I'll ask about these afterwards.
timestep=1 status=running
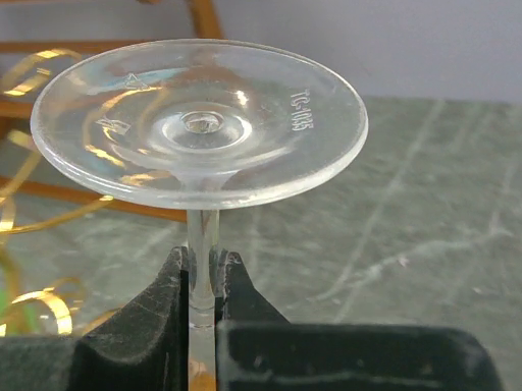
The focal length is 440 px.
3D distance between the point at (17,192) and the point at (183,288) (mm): 704
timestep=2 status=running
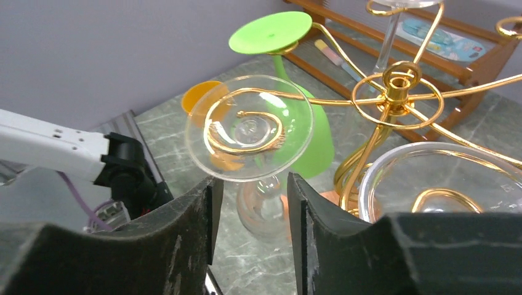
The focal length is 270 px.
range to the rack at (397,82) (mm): 173
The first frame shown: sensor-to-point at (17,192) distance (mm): 695
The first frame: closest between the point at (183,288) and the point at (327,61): point at (183,288)
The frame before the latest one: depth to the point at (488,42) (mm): 541
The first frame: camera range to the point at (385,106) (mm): 638
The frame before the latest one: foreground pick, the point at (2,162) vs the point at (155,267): point at (155,267)
